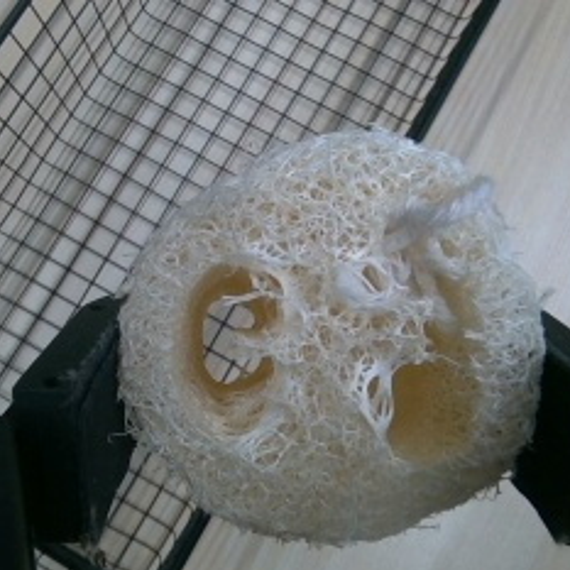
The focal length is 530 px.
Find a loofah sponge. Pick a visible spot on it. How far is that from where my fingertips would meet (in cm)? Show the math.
Where the fingertips would meet: at (304, 329), depth ≈ 11.4 cm
Loofah sponge: at (329, 336), depth ≈ 7.5 cm
Forward = object depth − fingertip depth = 7.5 − 11.4 = -3.9 cm
Right of the fingertips ≈ 0.0 cm
Down from the fingertips ≈ -0.1 cm
Distance = √(forward² + right² + down²) = √((-3.9)² + 0.0² + (-0.1)²) = 3.9 cm
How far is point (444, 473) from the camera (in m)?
0.077
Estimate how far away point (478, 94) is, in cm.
26.7
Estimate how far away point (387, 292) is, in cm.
7.5
